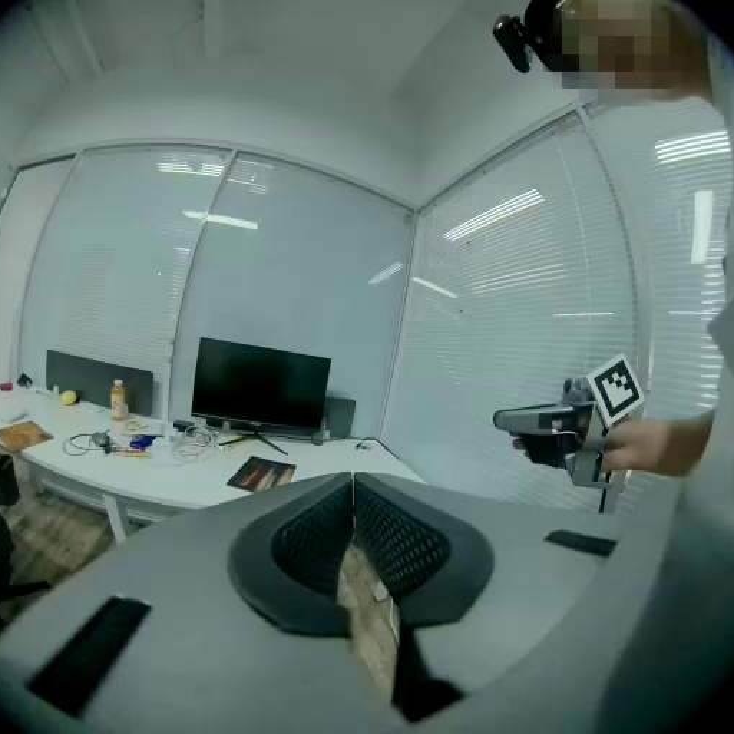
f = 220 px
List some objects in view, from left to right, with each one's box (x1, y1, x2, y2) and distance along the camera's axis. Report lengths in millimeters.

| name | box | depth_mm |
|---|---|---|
| white cable | [172, 426, 219, 463] | 805 |
| black computer monitor | [191, 338, 331, 432] | 921 |
| black speaker | [324, 397, 356, 439] | 1235 |

